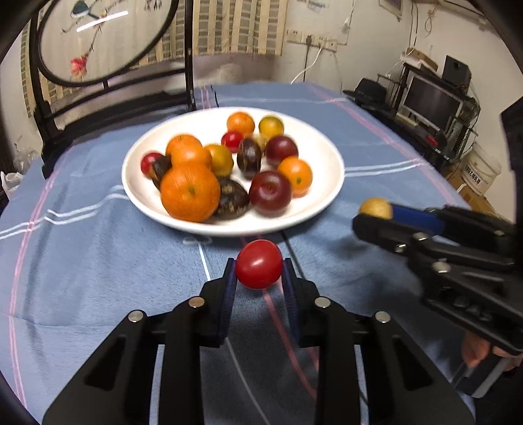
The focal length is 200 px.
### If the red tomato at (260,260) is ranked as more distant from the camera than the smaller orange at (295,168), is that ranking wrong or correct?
Wrong.

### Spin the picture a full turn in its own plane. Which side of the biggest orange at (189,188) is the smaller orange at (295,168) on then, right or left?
Right.

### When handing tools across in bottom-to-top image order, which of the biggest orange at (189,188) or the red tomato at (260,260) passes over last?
The biggest orange.

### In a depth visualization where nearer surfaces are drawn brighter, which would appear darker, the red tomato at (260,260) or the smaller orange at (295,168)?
The smaller orange.

